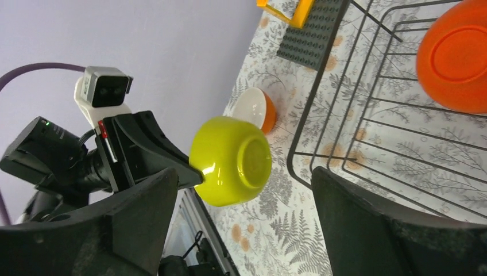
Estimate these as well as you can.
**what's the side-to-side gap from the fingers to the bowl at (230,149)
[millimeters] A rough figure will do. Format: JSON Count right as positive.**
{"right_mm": -15}

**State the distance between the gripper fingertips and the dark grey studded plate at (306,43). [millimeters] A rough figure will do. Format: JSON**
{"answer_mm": 394}

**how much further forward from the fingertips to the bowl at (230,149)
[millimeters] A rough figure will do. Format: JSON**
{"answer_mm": 75}

